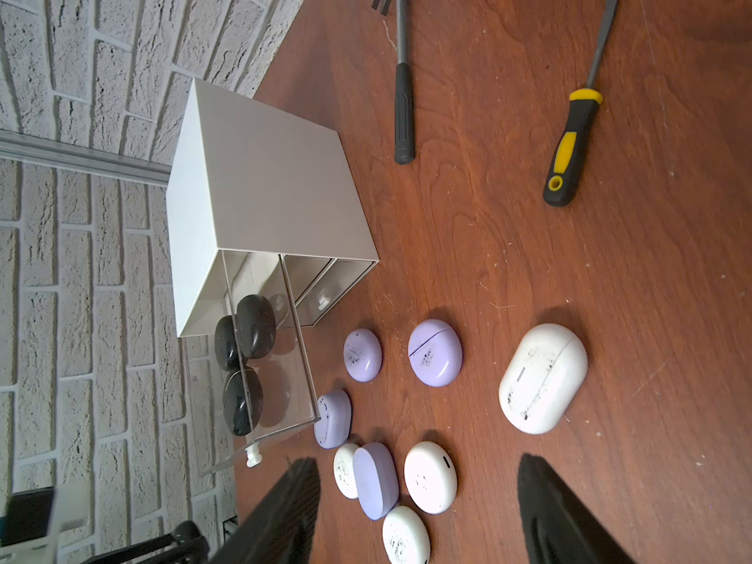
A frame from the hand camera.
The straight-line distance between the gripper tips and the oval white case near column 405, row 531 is 22.9 cm.
